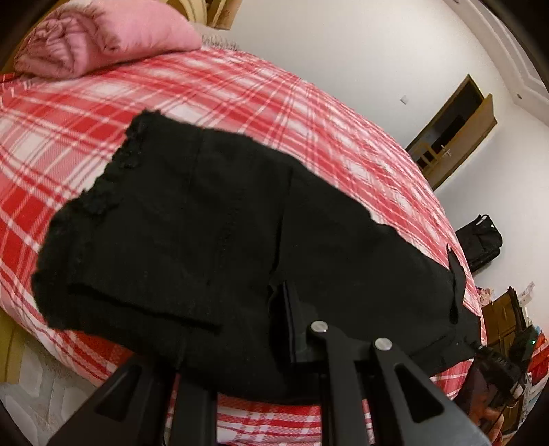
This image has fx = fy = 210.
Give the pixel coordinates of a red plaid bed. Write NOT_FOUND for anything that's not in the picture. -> x=261, y=96
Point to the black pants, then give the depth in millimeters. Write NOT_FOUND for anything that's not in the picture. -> x=220, y=232, 140 mm
